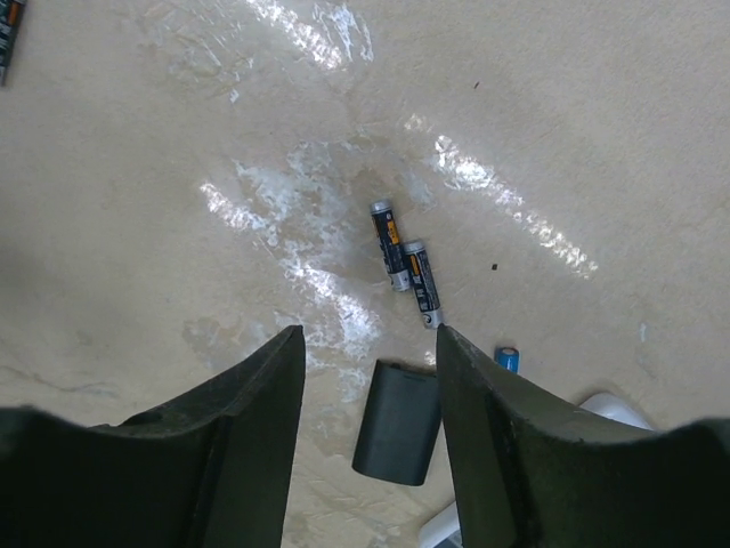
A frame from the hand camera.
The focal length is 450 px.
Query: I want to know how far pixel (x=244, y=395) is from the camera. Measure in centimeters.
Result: 8.7 cm
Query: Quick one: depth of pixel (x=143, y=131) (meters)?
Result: 0.205 m
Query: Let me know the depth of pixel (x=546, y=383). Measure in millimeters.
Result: 224 mm
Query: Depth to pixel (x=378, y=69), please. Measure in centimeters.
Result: 19.2 cm
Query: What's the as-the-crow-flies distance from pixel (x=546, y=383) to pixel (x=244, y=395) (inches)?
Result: 7.0 in
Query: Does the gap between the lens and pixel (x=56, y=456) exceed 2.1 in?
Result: no
